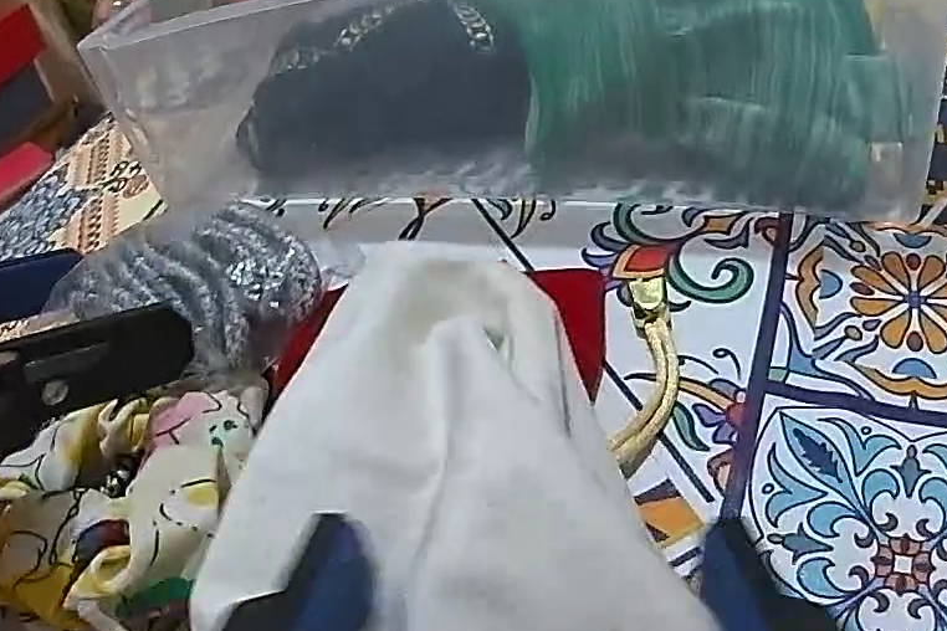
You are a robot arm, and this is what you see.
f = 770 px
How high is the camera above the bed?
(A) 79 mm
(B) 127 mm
B
